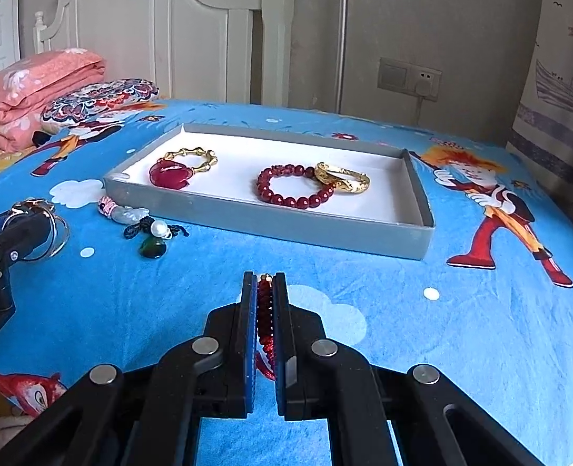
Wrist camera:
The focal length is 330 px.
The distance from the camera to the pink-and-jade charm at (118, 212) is 10.1 inches.
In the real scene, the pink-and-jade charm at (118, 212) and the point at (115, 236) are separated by 1.0 inches, point to point.
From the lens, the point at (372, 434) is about 2.1 inches away.
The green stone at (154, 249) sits 9.1 inches from the camera.
